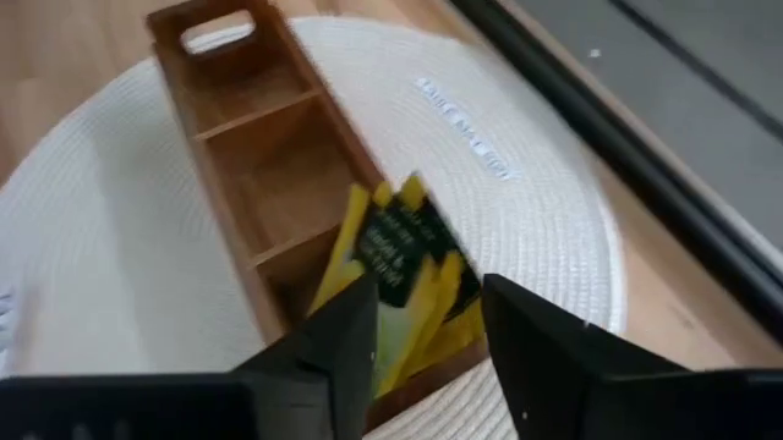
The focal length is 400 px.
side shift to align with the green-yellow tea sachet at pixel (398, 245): 0.01 m left
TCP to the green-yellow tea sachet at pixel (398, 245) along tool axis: 0.04 m
